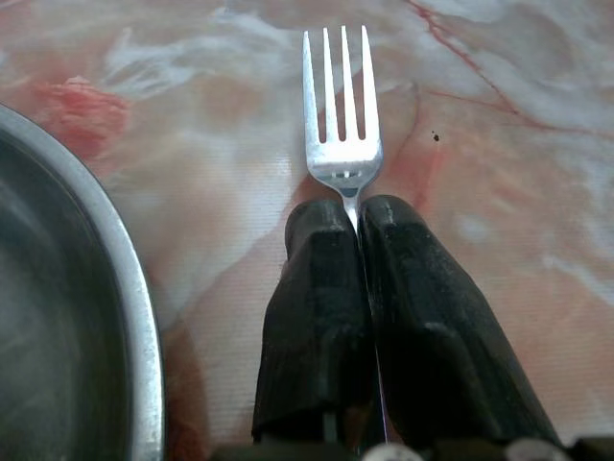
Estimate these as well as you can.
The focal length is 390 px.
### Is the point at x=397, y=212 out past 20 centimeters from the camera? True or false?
False.

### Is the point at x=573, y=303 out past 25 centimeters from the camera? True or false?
False.

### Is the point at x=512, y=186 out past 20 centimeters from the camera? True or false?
False.

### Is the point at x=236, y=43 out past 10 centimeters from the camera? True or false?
True.

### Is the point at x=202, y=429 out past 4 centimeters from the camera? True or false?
True.

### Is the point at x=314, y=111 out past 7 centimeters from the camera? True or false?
True.

